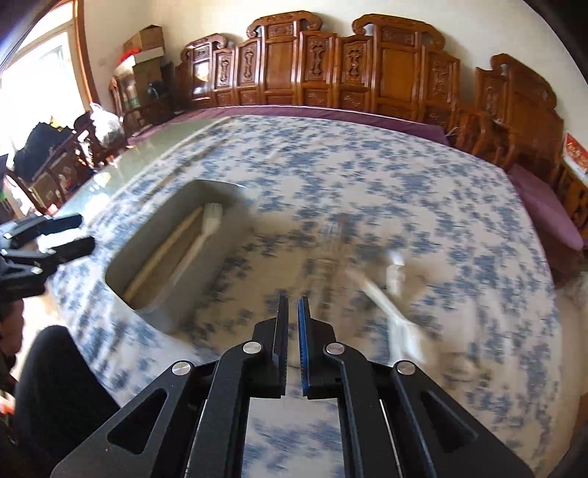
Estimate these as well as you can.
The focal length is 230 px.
Euclidean distance pixel (254,281) to pixel (193,88) (centimeters):
192
Euclidean distance pixel (150,265) to pixel (147,295) (centimeters):
5
Euclidean distance pixel (365,308) to pixel (428,352) (centimeters):
8
foreground pick, pixel (193,88) vs pixel (150,265):
pixel (150,265)
pixel (428,352) observed depth (centimeters):
17
pixel (254,281) distance from viewpoint (centimeters):
26
depth reading for pixel (365,308) (centimeters):
23
